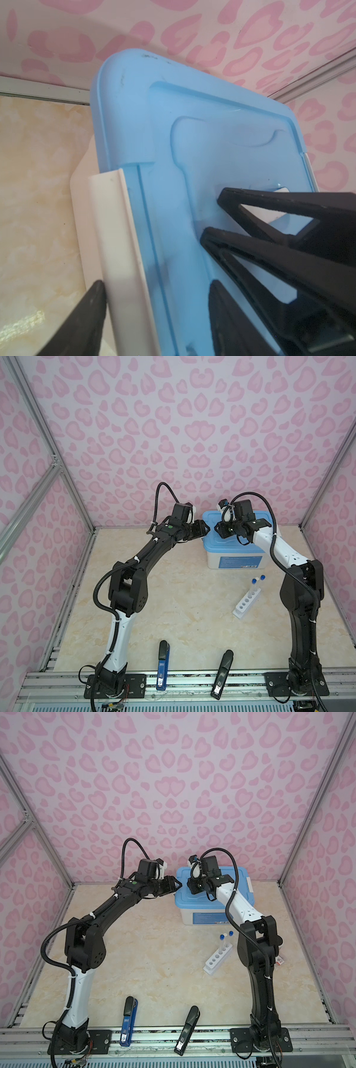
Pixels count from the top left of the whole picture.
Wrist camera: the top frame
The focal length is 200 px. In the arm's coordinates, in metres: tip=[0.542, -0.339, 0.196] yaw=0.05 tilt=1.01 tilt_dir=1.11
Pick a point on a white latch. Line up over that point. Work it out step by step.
White latch: at (116, 232)
Where the gripper would land: (149, 291)
Offset right in the image ≈ -0.021 m
Offset up in the image ≈ 0.025 m
Image right, in the arm's axes = (cos(yaw), sin(yaw)) = (cos(0.05), sin(0.05)) = (0.999, 0.050)
Image up, in the arm's axes = (-sin(yaw), cos(yaw)) = (-0.050, 0.999)
Move = offset right × image right + offset up × image up = -0.021 × (0.999, 0.050) + 0.025 × (-0.050, 0.999) = (-0.022, 0.024) m
Target = tip + move = (0.542, -0.339) + (-0.022, 0.024) = (0.520, -0.315) m
Distance to move = √((-0.022)² + 0.024²) = 0.033 m
Lined up to begin with (within 0.02 m)? 0.033 ≥ 0.02, so no
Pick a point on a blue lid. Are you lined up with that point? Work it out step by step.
Blue lid: at (156, 122)
Where the gripper would land: (149, 291)
Offset right in the image ≈ 0.000 m
Offset up in the image ≈ 0.088 m
Image right, in the arm's axes = (cos(yaw), sin(yaw)) = (cos(0.05), sin(0.05)) = (0.999, 0.050)
Image up, in the arm's axes = (-sin(yaw), cos(yaw)) = (-0.050, 0.999)
Move = offset right × image right + offset up × image up = 0.000 × (0.999, 0.050) + 0.088 × (-0.050, 0.999) = (-0.004, 0.088) m
Target = tip + move = (0.542, -0.339) + (-0.004, 0.088) = (0.538, -0.251) m
Distance to move = √((-0.004)² + 0.088²) = 0.088 m
Lined up (within 0.02 m)? 0.088 ≥ 0.02, so no
